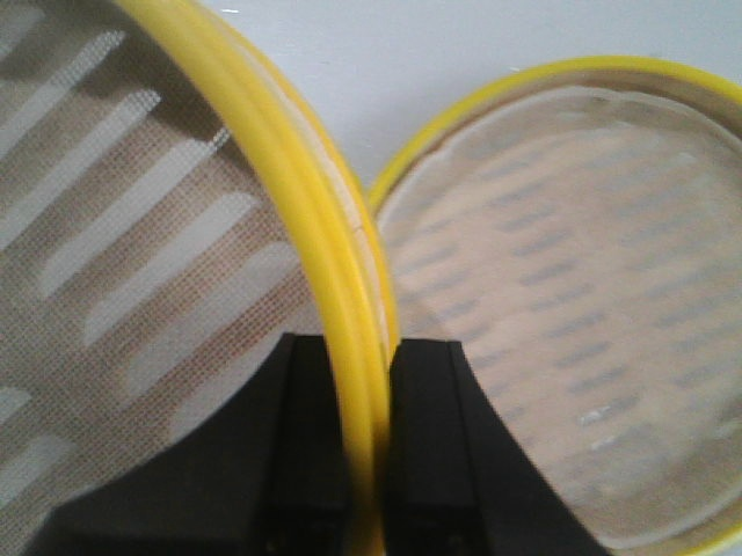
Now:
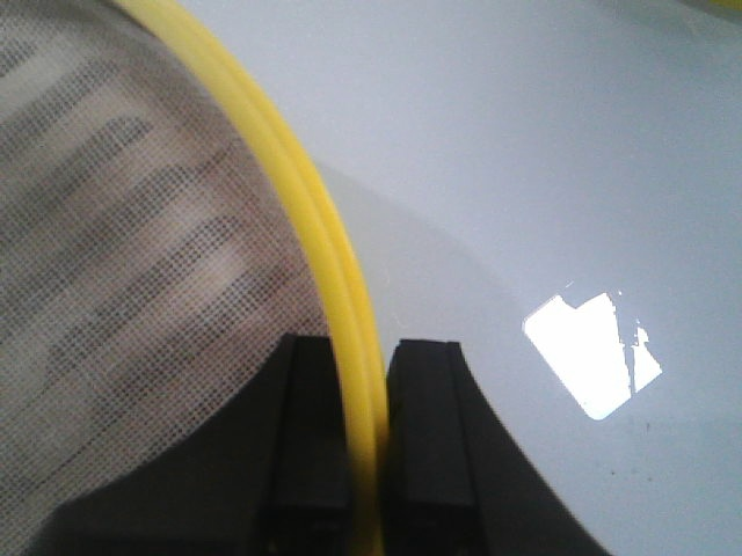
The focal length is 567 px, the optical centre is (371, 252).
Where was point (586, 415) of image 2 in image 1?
out of view
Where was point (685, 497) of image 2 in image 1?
out of view
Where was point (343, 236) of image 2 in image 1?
moved
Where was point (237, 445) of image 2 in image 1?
on the gripper
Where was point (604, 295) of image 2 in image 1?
out of view
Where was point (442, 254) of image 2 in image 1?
out of view
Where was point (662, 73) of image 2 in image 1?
out of view
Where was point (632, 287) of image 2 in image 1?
out of view
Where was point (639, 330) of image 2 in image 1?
out of view
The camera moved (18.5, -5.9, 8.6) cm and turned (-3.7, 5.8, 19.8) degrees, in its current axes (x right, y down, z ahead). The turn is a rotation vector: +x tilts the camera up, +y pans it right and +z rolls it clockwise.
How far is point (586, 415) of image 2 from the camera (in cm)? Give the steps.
Match in image 1: out of view, so can't triangulate
Estimated depth ≈ 22.7 cm
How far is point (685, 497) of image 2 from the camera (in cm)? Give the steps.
Match in image 1: out of view, so can't triangulate
Estimated depth ≈ 22.7 cm
